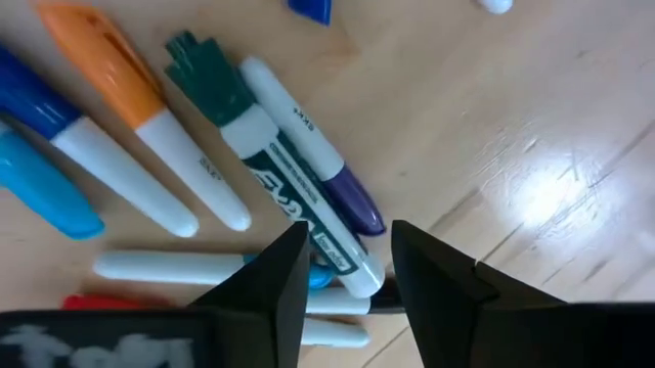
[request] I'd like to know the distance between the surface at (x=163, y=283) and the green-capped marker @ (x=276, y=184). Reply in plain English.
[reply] Just about 63 mm.
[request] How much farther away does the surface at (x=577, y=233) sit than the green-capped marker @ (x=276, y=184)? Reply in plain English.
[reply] The gap is 86 mm.
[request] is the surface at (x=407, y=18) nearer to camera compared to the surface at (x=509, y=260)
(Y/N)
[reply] Y
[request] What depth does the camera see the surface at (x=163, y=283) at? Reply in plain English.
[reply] It's 130 mm away.
